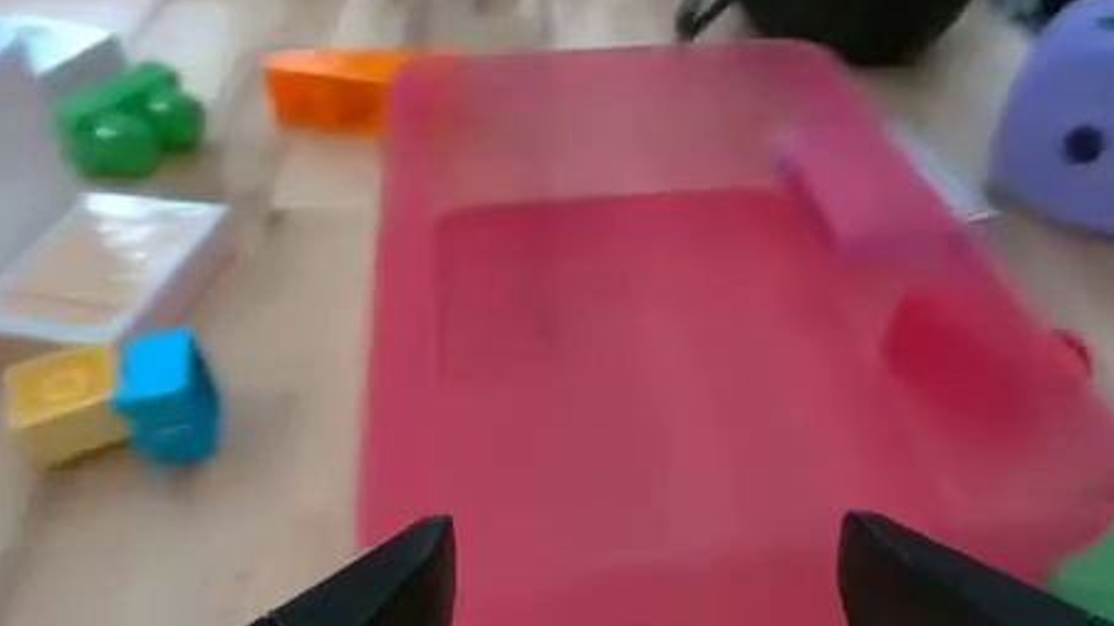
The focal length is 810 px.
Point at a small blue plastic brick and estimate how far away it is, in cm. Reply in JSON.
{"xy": [167, 397], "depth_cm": 24.9}
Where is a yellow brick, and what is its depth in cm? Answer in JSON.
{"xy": [63, 421], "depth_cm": 25.5}
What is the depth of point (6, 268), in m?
0.314
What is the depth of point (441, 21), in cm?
52.5
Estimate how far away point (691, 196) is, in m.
0.382
